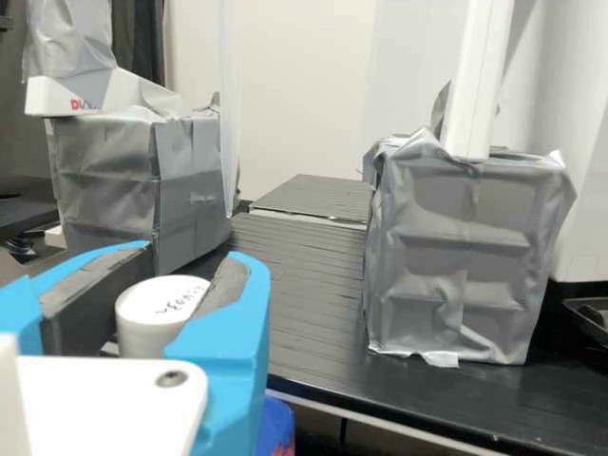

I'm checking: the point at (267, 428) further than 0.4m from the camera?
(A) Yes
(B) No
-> (B)
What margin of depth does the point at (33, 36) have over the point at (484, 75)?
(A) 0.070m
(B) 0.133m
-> (A)
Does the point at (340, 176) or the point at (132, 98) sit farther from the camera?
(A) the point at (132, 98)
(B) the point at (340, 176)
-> (B)
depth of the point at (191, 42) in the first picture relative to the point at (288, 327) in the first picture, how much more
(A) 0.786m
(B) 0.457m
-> (A)
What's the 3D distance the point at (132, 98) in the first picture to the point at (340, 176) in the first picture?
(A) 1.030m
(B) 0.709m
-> (B)
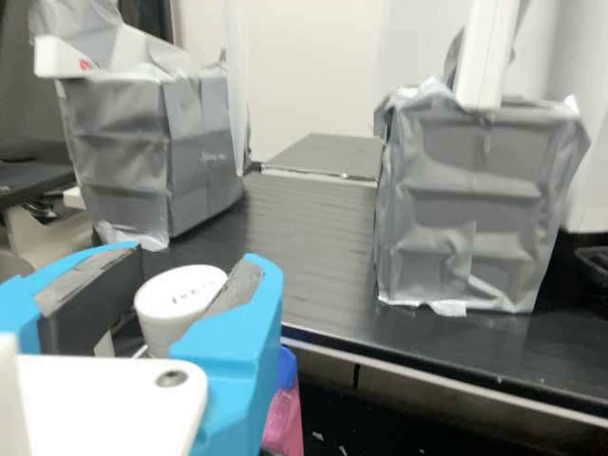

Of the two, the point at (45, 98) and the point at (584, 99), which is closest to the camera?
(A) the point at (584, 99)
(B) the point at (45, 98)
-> (A)
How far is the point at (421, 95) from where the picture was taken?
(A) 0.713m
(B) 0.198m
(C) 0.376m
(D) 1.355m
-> (B)
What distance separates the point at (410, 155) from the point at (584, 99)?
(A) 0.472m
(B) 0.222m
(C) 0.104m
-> (C)
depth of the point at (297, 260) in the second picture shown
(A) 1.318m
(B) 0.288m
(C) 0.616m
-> (B)
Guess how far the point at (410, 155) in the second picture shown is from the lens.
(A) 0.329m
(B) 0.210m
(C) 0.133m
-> (B)
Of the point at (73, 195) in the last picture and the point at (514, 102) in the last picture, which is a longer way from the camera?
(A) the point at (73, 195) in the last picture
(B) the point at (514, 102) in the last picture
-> (A)
